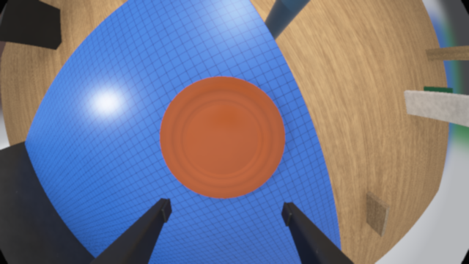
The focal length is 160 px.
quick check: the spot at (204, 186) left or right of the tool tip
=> I'd say left.
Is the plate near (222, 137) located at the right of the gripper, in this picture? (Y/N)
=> N.
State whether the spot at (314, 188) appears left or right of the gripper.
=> The spot at (314, 188)? right.
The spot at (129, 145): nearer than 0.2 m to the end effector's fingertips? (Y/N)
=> N.
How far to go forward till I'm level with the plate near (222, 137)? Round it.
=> The plate near (222, 137) is 23 cm ahead.
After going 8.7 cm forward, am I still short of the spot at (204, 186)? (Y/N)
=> Y.
